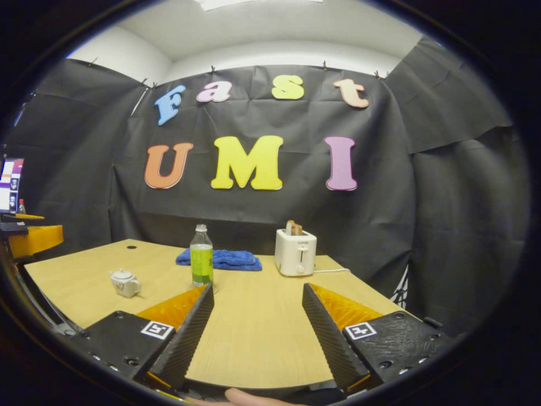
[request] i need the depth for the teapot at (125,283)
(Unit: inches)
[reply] approx. 11.0in
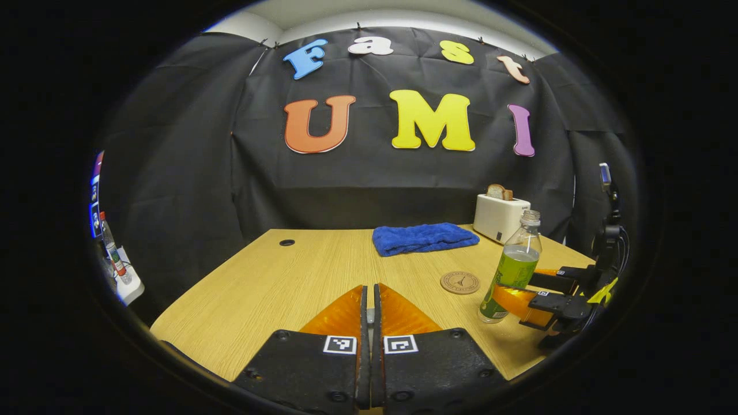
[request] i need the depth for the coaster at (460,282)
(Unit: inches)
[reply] approx. 12.8in
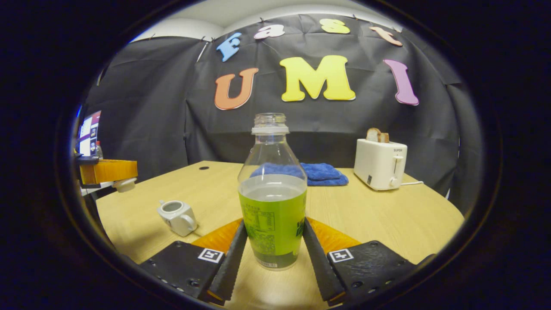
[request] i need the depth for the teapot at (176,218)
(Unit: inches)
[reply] approx. 6.2in
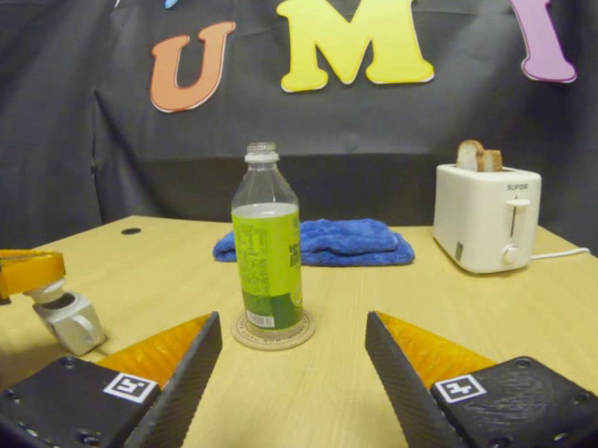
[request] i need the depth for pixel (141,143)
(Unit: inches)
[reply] approx. 32.9in
